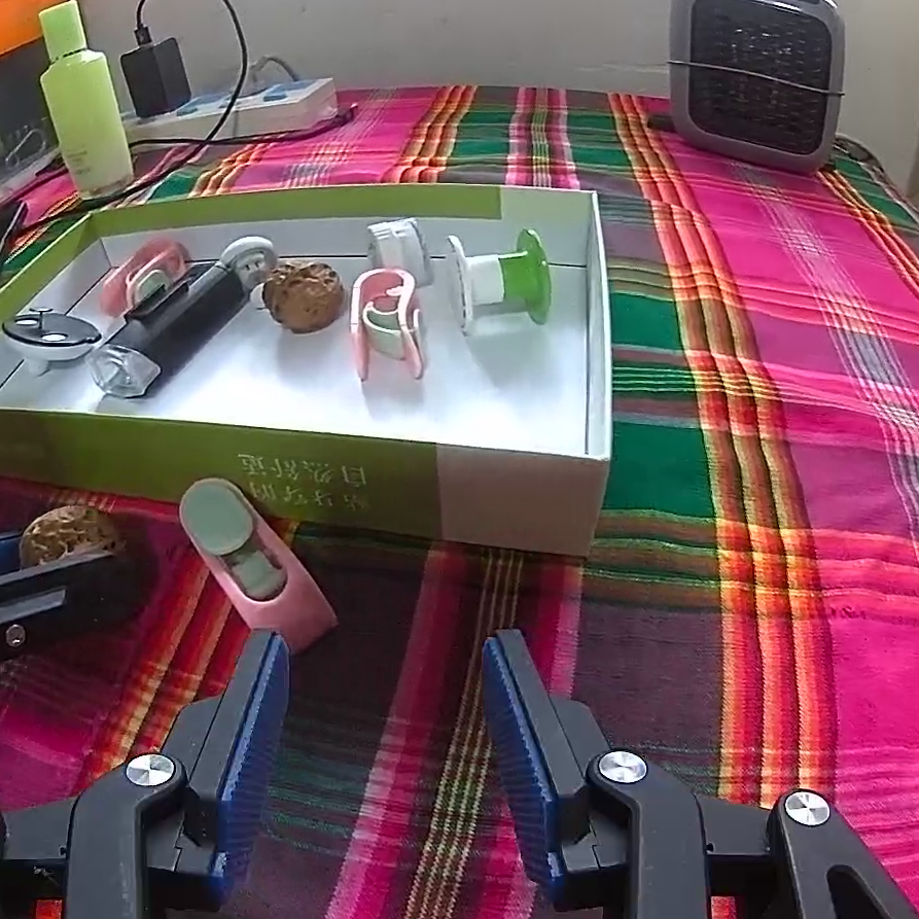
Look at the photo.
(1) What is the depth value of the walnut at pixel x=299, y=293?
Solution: 0.22 meters
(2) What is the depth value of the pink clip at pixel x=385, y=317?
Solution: 0.21 meters
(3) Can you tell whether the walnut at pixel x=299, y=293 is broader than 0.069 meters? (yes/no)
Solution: No
